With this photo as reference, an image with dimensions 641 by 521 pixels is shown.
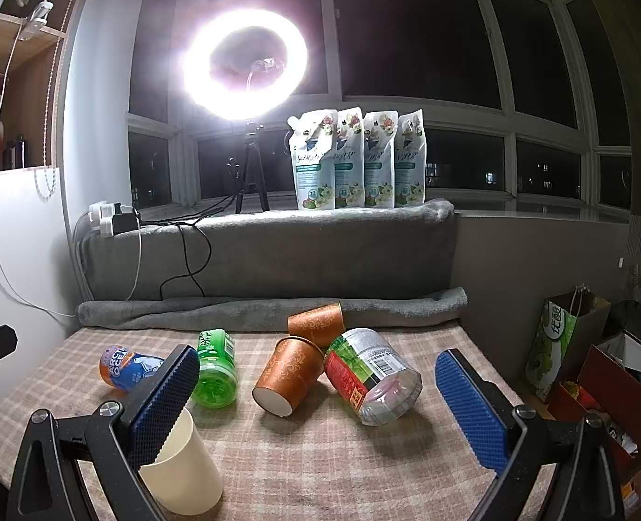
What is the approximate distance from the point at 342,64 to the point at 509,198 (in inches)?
40.88

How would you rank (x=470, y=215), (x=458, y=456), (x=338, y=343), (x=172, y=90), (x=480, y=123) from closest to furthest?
(x=458, y=456)
(x=338, y=343)
(x=470, y=215)
(x=172, y=90)
(x=480, y=123)

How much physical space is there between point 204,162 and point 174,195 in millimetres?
215

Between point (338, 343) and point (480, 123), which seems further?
point (480, 123)

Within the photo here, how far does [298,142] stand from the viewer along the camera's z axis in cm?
59.8

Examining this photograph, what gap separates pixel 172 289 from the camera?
1.733 ft

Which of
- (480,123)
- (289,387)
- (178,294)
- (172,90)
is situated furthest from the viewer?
(480,123)

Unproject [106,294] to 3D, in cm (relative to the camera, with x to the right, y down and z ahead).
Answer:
(-50.4, 7.6, 53.6)

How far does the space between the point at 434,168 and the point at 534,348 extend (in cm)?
94.3

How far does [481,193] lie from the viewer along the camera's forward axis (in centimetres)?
121.4

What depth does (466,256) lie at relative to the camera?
505 millimetres

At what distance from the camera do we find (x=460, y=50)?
1.035 m

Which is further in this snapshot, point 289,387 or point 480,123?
point 480,123

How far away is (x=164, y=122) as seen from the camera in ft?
3.408

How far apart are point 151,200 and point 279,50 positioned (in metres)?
0.852

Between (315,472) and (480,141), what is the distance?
4.827 ft

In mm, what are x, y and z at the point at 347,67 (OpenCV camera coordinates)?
(128, -883, 1094)

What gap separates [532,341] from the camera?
1.843 ft

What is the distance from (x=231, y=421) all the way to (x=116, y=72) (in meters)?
1.010

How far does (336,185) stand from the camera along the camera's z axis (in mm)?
596

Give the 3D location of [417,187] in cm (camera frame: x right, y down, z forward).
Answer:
(21.2, -16.0, 58.8)

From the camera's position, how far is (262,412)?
0.306 metres

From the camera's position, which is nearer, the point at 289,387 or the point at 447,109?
the point at 289,387
